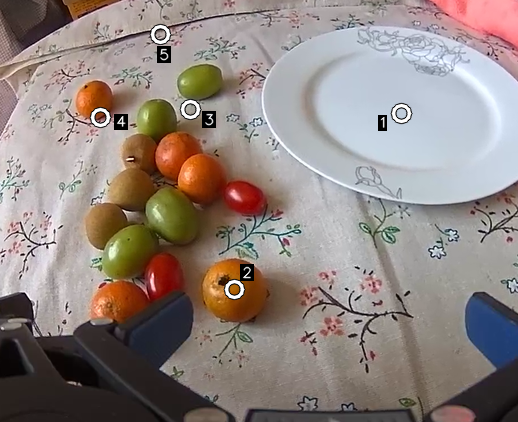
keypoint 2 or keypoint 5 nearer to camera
keypoint 2

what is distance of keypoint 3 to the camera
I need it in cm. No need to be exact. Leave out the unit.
33

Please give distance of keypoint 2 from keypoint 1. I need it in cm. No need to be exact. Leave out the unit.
18

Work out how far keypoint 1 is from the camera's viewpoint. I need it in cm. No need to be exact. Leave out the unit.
29

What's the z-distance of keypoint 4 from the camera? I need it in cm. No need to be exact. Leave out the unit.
35

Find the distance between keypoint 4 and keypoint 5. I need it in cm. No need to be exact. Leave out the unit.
14

